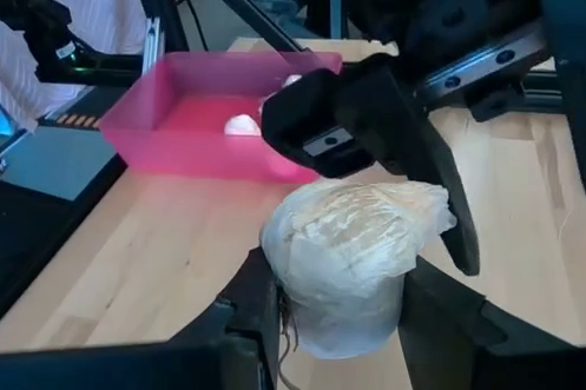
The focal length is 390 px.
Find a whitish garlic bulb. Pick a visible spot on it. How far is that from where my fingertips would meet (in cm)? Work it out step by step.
Where the fingertips would meet: at (338, 271), depth ~ 10.9 cm
Whitish garlic bulb: at (351, 260), depth ~ 8.4 cm
Ahead = object depth - fingertip depth = 8.4 - 10.9 = -2.5 cm
Right of the fingertips ~ 0.1 cm
Down from the fingertips ~ -0.6 cm
Total distance = sqrt(ahead**2 + right**2 + down**2) = sqrt((-2.5)**2 + 0.1**2 + (-0.6)**2) = 2.6 cm
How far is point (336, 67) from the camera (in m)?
0.503
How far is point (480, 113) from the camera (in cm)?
16.9
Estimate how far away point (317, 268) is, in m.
0.085
